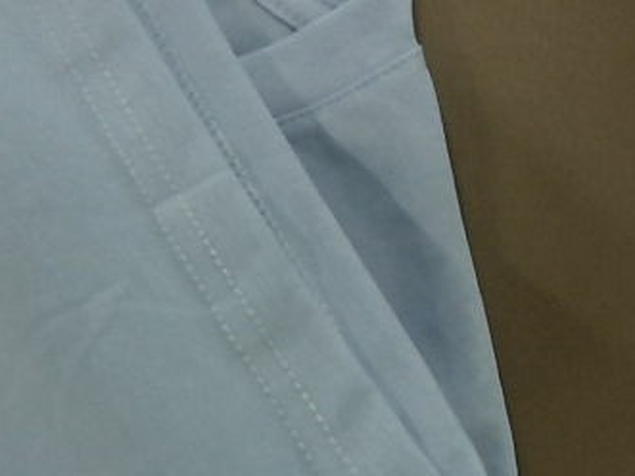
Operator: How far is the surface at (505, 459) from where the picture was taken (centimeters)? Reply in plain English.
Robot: About 19.4 centimeters from the camera.
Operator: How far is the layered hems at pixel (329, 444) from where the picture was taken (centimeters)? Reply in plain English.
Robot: About 19.3 centimeters from the camera.
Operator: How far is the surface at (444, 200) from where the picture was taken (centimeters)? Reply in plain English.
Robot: About 20.1 centimeters from the camera.
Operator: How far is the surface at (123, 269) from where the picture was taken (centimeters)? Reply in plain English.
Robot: About 21.1 centimeters from the camera.
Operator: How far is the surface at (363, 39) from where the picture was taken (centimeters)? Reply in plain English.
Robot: About 20.7 centimeters from the camera.
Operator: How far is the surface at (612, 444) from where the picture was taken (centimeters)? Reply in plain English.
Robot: About 19.2 centimeters from the camera.
